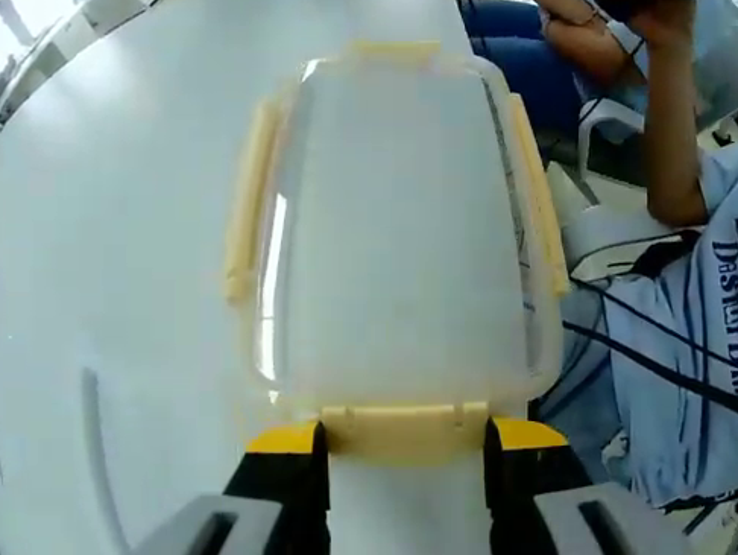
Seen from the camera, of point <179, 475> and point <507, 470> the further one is point <179, 475>.
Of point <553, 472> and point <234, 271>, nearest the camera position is point <553, 472>.
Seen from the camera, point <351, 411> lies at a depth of one hundred nine millimetres.
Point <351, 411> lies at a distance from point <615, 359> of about two hundred ninety-nine millimetres.
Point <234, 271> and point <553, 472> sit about one hundred forty-one millimetres from each other.
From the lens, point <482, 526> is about one hundred seven millimetres away.
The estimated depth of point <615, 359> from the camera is two hundred fifty-one millimetres.
